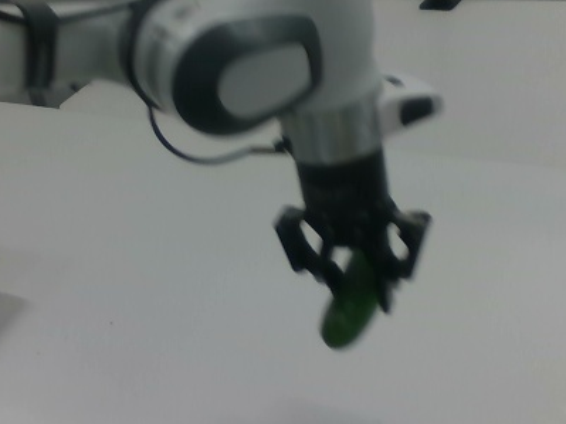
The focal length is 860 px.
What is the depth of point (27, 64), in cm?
62.2
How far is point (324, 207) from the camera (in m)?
0.70
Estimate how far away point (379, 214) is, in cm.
71.5
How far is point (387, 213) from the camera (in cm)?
71.5
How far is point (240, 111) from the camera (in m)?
0.59
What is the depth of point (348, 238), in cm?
74.1
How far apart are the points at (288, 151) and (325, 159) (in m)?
0.03
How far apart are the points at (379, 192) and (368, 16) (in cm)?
14.7
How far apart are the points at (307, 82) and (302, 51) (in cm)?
2.3
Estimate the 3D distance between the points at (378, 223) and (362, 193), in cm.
4.3
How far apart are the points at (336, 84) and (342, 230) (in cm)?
15.4
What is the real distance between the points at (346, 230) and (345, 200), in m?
0.05
